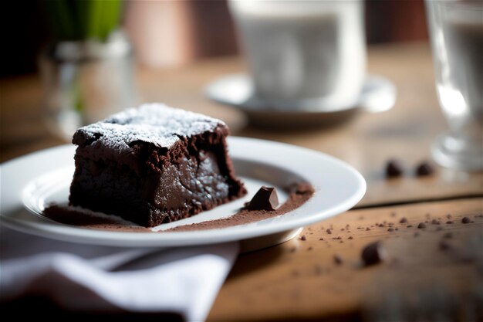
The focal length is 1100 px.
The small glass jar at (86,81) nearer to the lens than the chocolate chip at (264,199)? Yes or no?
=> No
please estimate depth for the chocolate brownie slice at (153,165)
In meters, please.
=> 0.590m
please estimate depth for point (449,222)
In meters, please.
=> 0.601m
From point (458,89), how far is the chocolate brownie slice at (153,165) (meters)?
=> 0.225m
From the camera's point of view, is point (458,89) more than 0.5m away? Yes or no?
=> Yes
